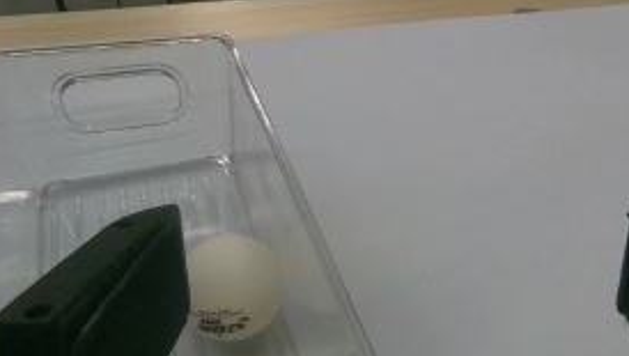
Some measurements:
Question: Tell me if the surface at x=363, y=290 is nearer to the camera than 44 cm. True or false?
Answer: True

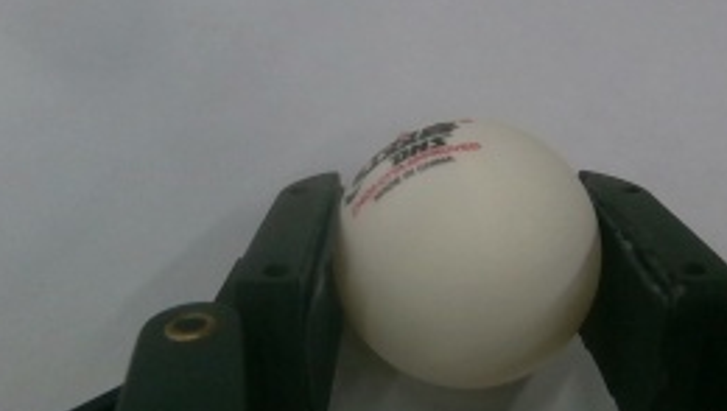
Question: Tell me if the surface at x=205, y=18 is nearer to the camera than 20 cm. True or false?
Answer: True

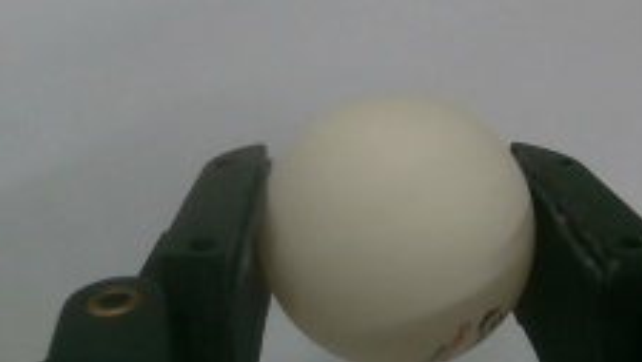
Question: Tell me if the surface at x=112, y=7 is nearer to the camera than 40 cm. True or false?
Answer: True

